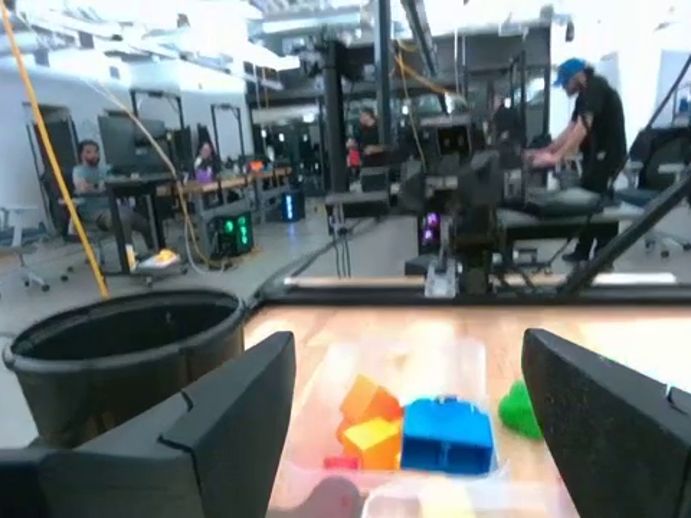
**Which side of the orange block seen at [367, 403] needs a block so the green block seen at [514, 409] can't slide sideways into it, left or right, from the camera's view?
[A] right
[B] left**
[A] right

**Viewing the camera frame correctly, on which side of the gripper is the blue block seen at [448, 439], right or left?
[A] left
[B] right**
[B] right

